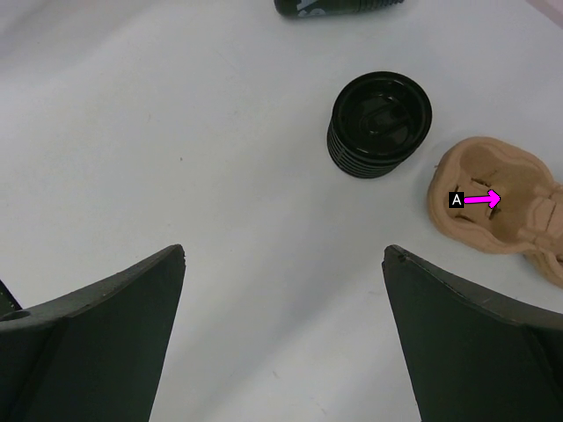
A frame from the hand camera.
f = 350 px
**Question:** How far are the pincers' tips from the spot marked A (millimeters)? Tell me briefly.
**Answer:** approx 315 mm

